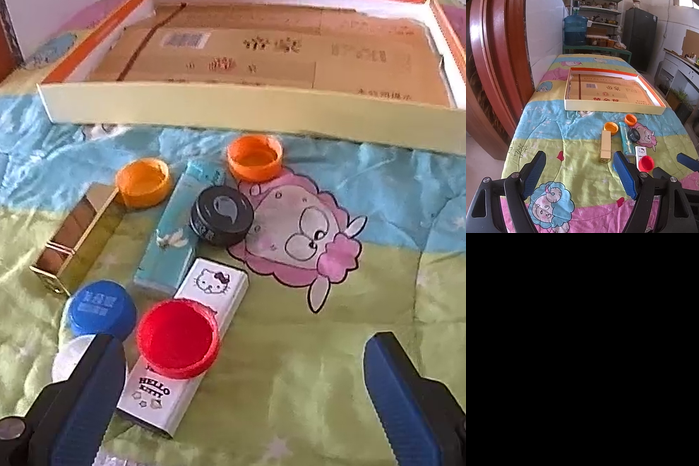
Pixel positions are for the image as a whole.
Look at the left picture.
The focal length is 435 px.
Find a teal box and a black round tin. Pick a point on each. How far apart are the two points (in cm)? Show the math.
Teal box: pixel (177, 227), depth: about 20.5 cm
Black round tin: pixel (222, 215), depth: about 20.2 cm
Difference in the image plane: about 2.2 cm
Depth difference = 20.5 - 20.2 = 0.3 cm
Distance = sqrt(difference in the image plane^2 + depth difference^2) = sqrt(2.2^2 + 0.3^2) = 2.2 cm
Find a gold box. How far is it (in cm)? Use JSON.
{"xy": [79, 231], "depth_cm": 20.4}
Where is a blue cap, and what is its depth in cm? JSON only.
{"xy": [100, 306], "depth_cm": 17.5}
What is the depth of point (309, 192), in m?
0.23
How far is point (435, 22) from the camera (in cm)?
34.6
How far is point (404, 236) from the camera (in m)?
0.21
